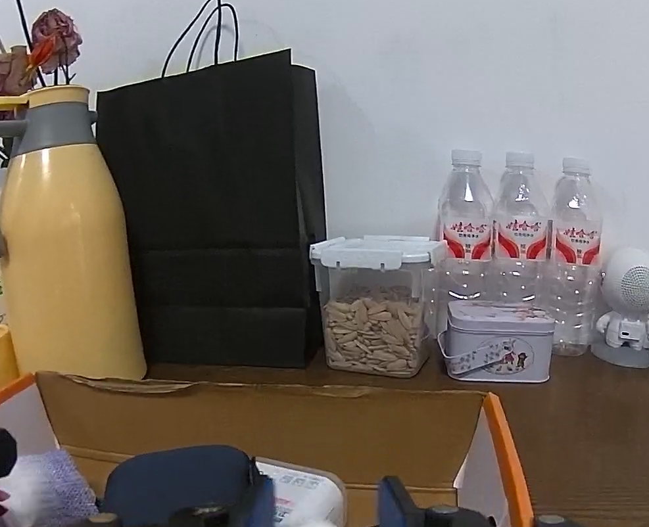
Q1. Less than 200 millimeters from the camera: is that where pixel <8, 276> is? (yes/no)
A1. No.

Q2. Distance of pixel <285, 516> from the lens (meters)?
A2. 0.197 meters.

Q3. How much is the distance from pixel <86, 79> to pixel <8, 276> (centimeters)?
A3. 36.9 centimeters.

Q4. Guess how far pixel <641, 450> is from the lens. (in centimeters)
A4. 30.2 centimeters.

